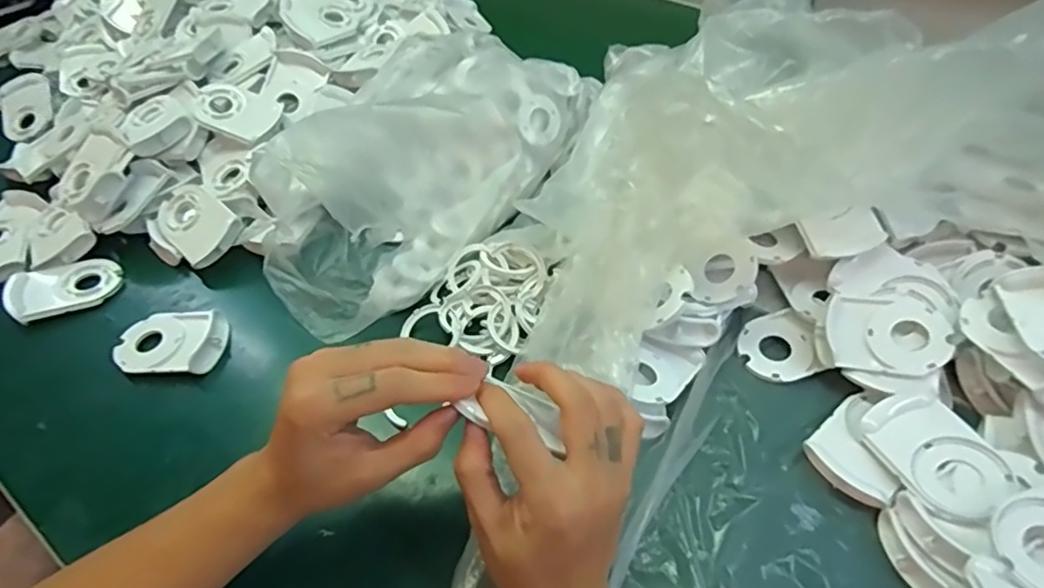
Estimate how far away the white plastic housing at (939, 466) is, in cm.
38.2
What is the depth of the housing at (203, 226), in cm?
56.4
